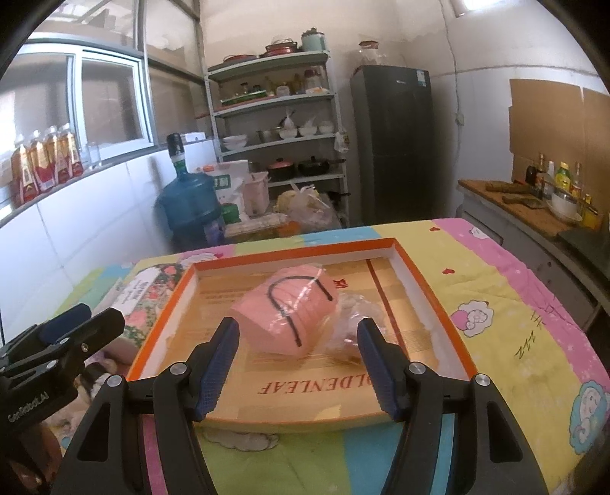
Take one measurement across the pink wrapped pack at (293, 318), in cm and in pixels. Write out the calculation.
Physical span ≈ 7.9 cm
Edge pixels: (267, 279), (313, 348)
Span in the image = √((313 - 267)² + (348 - 279)²) = 83 px
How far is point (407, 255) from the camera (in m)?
0.264
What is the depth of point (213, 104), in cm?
145.2
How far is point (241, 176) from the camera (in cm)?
122.6
